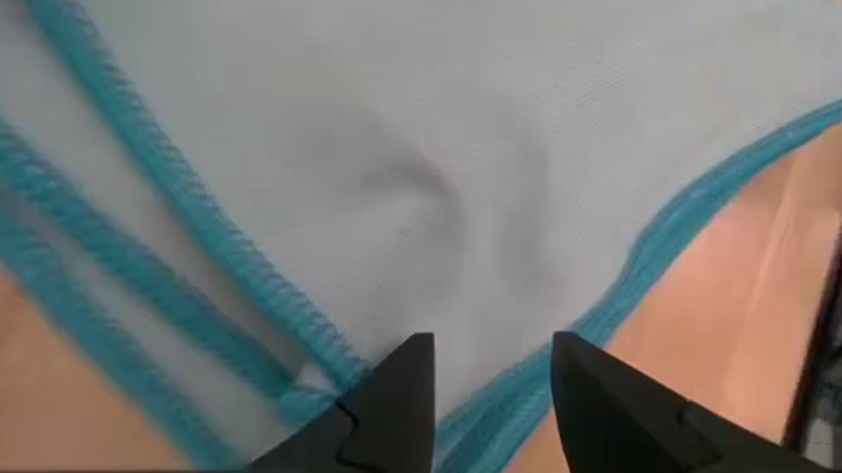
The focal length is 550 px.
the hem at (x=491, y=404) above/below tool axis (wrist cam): Down by 1.9 centimeters.
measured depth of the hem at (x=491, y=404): 12.8 centimeters.
